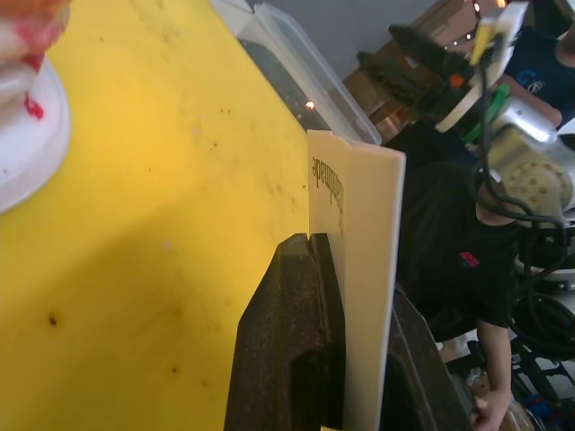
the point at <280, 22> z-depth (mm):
426
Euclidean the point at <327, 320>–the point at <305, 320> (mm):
4
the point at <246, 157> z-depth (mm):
243
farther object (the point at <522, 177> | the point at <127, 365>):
point at <522, 177>
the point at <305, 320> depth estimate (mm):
62
